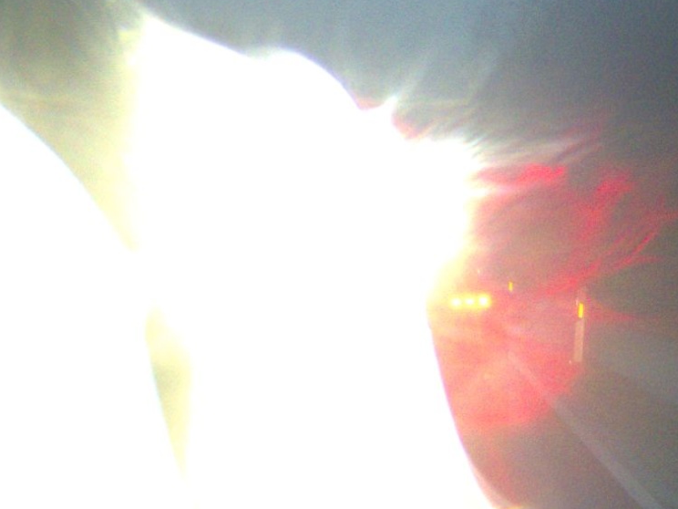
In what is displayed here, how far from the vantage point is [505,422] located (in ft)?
77.3

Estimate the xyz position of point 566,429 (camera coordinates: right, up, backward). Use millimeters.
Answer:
(1723, -1316, -23615)

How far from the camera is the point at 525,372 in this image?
23.7 meters

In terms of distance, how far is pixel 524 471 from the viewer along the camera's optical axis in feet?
77.8

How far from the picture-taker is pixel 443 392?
23789 mm

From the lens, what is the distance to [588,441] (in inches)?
929

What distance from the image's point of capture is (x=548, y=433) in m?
23.7

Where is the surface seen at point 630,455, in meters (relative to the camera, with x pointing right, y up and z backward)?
(2.18, -1.49, -23.28)

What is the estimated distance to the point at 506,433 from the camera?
77.5 ft

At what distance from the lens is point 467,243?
23.9 metres

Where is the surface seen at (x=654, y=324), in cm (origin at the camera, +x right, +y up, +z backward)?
(443, -97, -4371)

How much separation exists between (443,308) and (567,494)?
169cm

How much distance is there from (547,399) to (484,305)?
853 millimetres

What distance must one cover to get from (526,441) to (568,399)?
1.47ft

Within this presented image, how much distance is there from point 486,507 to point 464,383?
96 centimetres

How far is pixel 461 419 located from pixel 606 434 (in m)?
2.62

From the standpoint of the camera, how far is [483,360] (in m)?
23.7
